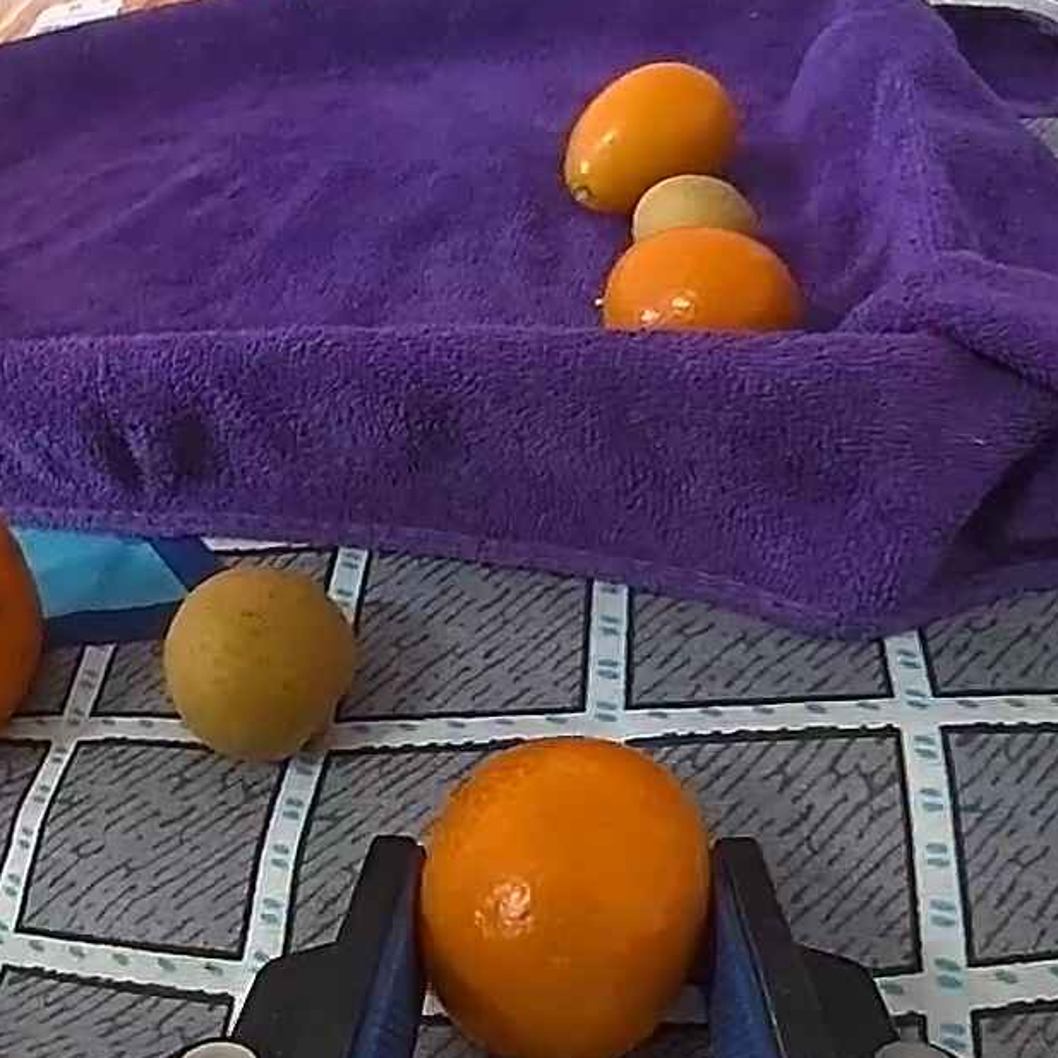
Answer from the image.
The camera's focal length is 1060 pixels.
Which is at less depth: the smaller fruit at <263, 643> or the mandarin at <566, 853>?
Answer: mandarin
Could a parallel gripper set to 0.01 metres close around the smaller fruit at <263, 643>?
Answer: no
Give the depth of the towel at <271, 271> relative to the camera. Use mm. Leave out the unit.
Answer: 226
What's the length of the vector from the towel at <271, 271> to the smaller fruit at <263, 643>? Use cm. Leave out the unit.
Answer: 12.3
